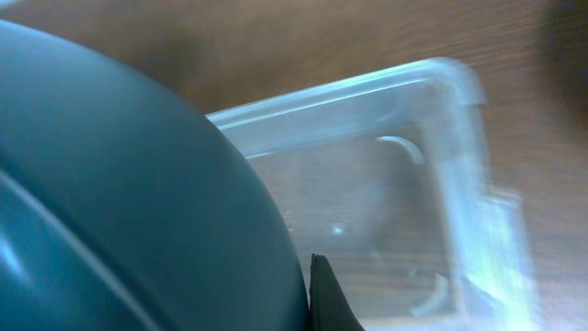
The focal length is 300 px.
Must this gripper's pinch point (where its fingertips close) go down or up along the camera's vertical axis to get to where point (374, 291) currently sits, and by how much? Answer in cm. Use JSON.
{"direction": "down", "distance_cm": 7.0}

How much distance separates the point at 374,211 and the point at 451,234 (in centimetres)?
6.1

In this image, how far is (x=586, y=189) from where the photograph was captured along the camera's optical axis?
20.8cm

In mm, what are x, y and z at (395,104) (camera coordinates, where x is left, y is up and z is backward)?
(-77, 45, -221)

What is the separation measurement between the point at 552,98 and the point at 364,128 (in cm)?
13.8

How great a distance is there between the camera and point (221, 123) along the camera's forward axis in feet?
0.65

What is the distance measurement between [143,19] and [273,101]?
0.27 meters

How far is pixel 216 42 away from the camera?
317 millimetres

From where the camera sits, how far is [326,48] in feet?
0.91

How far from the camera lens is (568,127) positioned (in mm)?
214

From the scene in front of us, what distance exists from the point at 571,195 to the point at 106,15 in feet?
1.68

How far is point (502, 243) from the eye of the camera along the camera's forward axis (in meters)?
0.22

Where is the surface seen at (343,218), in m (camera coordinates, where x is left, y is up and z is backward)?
(-0.045, -0.047, -0.259)

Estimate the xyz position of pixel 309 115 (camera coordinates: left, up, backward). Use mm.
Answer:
(-13, 35, -213)

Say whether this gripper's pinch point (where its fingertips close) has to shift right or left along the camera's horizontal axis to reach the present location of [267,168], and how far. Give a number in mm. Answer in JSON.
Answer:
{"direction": "left", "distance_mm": 22}

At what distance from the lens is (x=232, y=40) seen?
0.31 meters

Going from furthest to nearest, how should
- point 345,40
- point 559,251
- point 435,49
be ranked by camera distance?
point 345,40 → point 435,49 → point 559,251

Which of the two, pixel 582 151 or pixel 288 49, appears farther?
pixel 288 49

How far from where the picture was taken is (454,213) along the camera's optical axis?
0.764ft

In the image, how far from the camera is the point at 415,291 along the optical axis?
0.24 meters

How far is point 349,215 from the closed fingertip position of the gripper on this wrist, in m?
0.17

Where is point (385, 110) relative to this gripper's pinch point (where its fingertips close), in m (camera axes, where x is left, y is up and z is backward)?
(-0.076, 0.078, -0.145)

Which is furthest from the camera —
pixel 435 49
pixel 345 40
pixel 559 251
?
pixel 345 40

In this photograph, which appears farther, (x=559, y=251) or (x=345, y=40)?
(x=345, y=40)

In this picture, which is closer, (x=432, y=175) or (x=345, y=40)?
(x=432, y=175)

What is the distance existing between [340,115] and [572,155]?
169mm

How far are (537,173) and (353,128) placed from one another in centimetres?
14.0
